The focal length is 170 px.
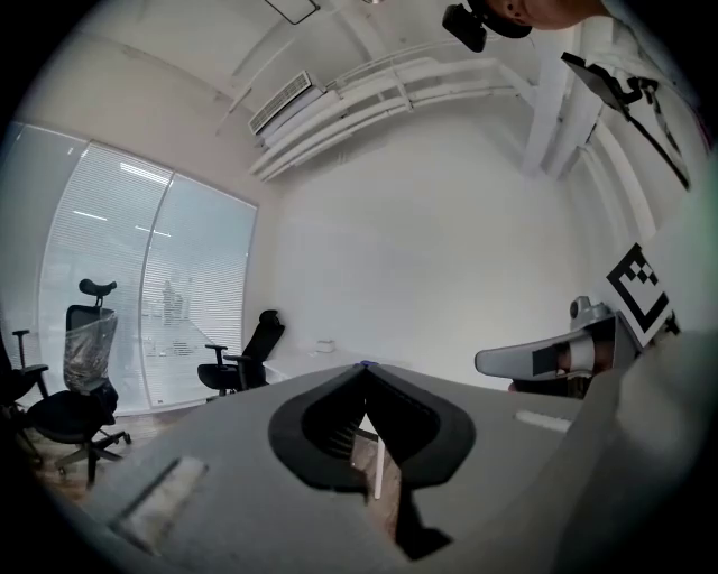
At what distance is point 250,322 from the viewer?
170.8cm

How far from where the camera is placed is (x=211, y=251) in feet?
4.521

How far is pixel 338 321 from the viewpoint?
4.386 ft

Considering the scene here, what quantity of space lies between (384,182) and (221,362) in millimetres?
2264

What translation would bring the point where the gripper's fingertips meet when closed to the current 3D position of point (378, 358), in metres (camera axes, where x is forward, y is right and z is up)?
(1.019, 0.125, -0.472)

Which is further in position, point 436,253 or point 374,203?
point 374,203

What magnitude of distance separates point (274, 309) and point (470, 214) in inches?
74.96

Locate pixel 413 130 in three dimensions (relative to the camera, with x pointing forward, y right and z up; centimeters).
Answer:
(120.7, 49.5, 141.4)

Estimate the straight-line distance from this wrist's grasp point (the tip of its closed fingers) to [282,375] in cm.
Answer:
87.6

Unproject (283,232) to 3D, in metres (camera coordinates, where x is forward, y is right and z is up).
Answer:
(1.898, -0.921, 0.616)

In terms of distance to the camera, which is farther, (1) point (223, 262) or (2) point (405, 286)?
(1) point (223, 262)

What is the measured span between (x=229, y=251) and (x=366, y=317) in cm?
160.5

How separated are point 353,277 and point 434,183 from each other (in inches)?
36.99

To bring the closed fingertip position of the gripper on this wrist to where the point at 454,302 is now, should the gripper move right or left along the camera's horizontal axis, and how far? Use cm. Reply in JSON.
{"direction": "right", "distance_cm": 56.4}

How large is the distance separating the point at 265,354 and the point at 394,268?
1379mm

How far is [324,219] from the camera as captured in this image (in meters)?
1.567

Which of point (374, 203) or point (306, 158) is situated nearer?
point (374, 203)

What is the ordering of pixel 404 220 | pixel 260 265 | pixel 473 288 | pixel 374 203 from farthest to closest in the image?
pixel 260 265
pixel 374 203
pixel 404 220
pixel 473 288

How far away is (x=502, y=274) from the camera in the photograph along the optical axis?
0.815 metres

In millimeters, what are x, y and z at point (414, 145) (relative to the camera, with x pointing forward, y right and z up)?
(1189, 475, 1201)

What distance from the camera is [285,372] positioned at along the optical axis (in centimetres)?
77.8

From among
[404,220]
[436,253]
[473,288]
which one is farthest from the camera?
[404,220]

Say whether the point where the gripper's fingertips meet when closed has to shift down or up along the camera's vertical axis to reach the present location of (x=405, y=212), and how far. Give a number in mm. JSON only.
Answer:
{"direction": "up", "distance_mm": 577}

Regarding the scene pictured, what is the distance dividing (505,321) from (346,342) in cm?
108.6

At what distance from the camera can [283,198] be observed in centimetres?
203.9

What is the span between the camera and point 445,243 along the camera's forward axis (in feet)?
3.291

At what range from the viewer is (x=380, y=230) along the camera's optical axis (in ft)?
4.099
